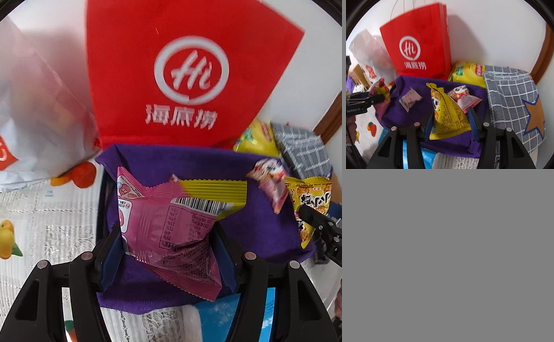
The Euclidean distance from the purple cloth at (398, 114) to the yellow snack packet at (448, 114) measures 22.1 centimetres.
From the camera's viewpoint, the farther of the purple cloth at (398, 114) and the yellow snack packet at (448, 114) is the purple cloth.
The depth of the spot at pixel (465, 69) is 28.4 centimetres.
Seen from the camera, the spot at pixel (517, 65) lies at a depth of 28.4 centimetres.
The spot at pixel (484, 133) sits 6.5 centimetres from the camera.
Of the spot at pixel (420, 32) and the spot at pixel (466, 21), the more remote from the camera is the spot at pixel (466, 21).
Of the spot at pixel (427, 41) and the spot at pixel (516, 83), the one farther from the camera is the spot at pixel (516, 83).
